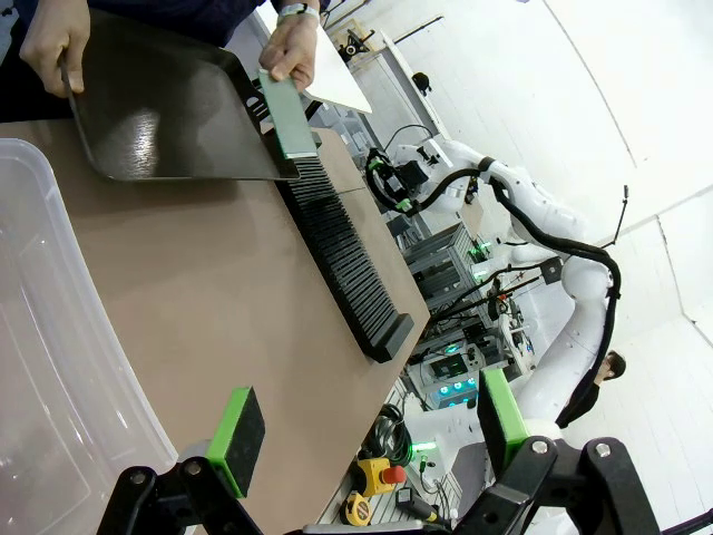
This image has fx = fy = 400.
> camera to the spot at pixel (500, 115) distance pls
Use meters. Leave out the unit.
3.85
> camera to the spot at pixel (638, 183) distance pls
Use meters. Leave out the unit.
3.47
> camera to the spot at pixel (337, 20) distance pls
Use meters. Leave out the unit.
3.92
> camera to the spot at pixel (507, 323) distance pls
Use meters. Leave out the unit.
2.62
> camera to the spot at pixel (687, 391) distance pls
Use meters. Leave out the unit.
2.92
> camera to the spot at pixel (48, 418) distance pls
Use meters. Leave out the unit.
0.26
